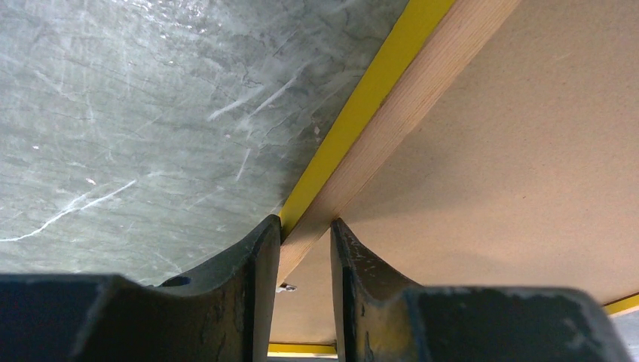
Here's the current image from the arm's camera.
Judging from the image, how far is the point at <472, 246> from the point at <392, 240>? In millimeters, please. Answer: 55
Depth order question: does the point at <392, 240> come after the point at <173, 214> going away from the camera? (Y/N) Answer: Y
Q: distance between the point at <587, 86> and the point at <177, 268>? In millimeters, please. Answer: 220
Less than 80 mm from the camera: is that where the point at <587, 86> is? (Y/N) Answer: N
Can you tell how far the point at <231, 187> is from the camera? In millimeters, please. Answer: 145
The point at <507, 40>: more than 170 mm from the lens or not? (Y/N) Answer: N
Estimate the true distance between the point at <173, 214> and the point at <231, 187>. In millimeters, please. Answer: 36
